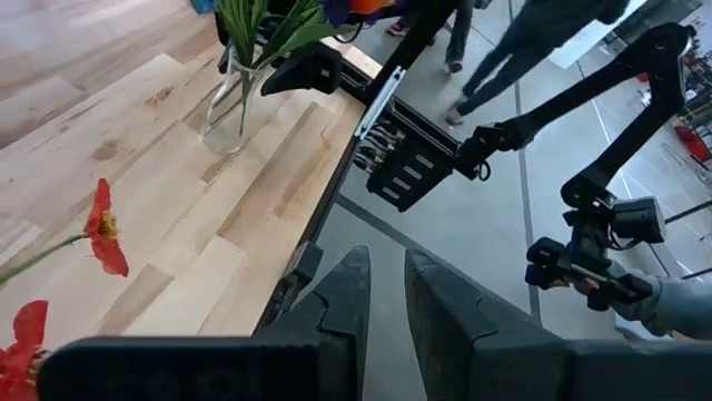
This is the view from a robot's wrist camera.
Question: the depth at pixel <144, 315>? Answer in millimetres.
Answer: 350 millimetres

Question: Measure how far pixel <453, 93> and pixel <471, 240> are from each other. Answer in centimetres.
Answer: 152.4 centimetres

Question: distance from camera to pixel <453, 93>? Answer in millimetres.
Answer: 3105 millimetres

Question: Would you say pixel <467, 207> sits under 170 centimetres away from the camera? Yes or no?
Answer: no

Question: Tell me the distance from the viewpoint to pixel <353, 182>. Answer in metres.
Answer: 1.876 metres

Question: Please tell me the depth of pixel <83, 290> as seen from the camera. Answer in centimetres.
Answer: 33.6 centimetres

